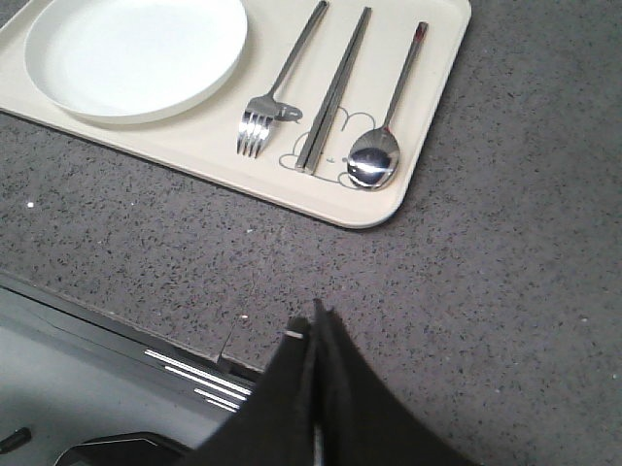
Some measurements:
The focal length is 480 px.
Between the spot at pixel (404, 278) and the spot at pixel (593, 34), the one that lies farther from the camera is the spot at pixel (593, 34).
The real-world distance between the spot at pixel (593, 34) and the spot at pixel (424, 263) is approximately 27.7 centimeters.
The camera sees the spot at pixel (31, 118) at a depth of 37.9 centimeters.
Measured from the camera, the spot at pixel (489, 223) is 33.0 centimeters away.
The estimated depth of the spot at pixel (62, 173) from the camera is 35.8 centimeters.
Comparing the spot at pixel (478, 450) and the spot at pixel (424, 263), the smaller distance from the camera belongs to the spot at pixel (478, 450).
